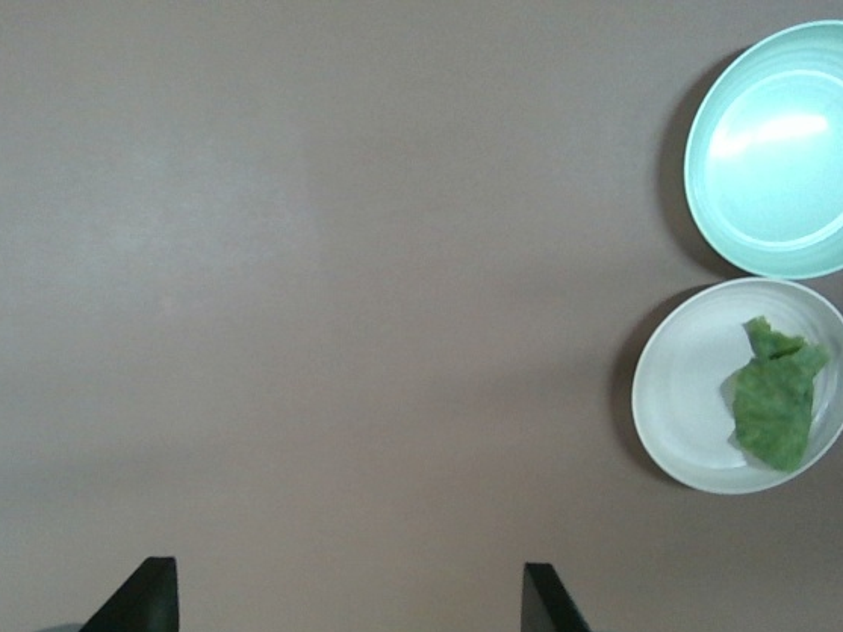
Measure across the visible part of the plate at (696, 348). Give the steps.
Real size ~ 19.8 cm
Edge pixels: (746, 278), (746, 492)
Size in the image = 492 - 278 = 214 px
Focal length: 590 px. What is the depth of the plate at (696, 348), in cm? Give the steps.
Distance from the camera = focal length * real size / size in the image = 590 * 19.8 / 214 = 54.6 cm
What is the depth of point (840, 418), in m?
0.521
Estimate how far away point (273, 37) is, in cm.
48.5
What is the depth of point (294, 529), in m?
0.580
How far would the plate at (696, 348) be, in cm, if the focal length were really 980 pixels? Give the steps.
Distance from the camera = focal length * real size / size in the image = 980 * 19.8 / 214 = 90.7 cm
